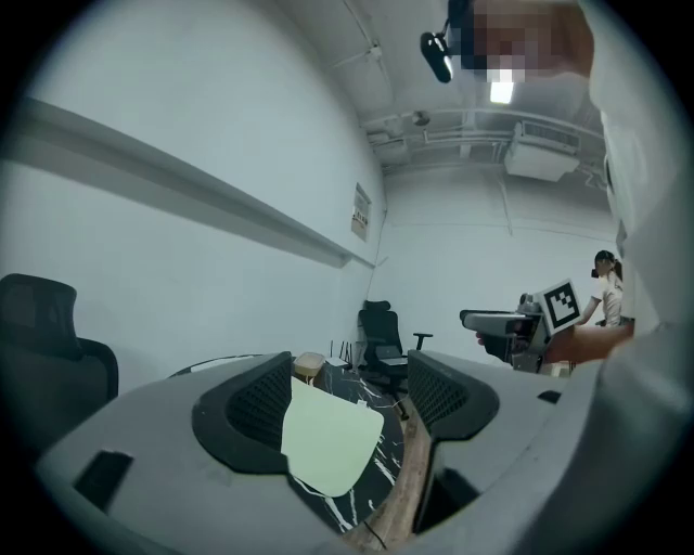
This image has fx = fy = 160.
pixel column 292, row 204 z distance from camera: 3 feet
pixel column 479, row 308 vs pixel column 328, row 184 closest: pixel column 328, row 184
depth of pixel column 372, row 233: 7 feet
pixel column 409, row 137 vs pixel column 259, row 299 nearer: pixel column 259, row 299
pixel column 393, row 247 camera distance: 7 feet
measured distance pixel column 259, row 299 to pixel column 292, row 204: 2 feet
